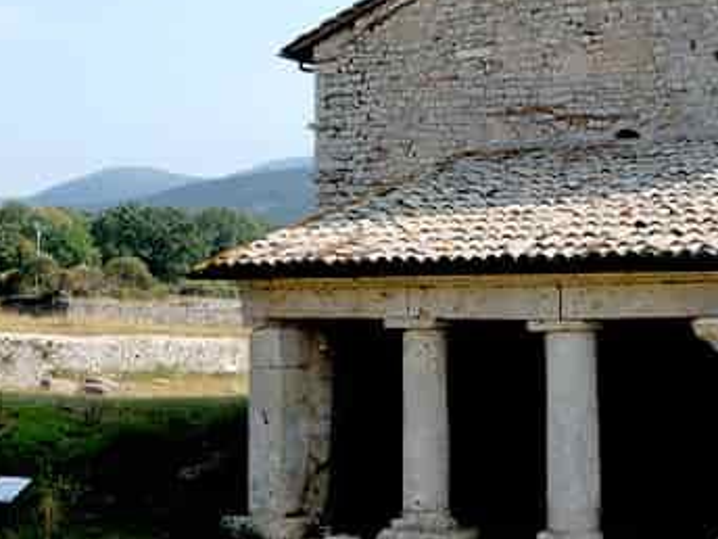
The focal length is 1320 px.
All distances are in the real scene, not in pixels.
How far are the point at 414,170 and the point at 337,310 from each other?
3.75m

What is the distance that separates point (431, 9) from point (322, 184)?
2.55 m

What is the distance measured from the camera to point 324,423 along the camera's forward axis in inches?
528

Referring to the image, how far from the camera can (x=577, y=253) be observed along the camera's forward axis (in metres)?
10.6

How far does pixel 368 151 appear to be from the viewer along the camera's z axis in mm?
16232

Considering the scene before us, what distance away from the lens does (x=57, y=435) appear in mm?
16491

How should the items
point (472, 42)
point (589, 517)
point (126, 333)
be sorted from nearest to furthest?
point (589, 517)
point (472, 42)
point (126, 333)

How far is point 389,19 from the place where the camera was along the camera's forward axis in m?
16.0

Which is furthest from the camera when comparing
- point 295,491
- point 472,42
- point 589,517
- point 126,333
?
point 126,333

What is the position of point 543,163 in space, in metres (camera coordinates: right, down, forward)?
(1.97, -1.13, 14.06)

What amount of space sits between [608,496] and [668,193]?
435cm

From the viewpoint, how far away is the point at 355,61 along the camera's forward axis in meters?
16.3

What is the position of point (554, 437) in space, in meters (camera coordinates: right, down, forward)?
(1.66, 1.43, 11.19)

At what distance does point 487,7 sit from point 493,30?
0.29m

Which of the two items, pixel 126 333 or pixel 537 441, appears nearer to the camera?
pixel 537 441

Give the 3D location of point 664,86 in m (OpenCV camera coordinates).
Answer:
(3.33, -2.00, 14.17)

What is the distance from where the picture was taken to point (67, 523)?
47.4ft

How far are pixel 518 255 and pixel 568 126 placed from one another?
430 centimetres

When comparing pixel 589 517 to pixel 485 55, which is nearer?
pixel 589 517

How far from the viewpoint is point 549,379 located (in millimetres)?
11208

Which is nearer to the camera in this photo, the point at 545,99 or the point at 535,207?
the point at 535,207

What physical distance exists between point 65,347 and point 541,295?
48.6ft

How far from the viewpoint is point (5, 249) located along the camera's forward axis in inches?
3284
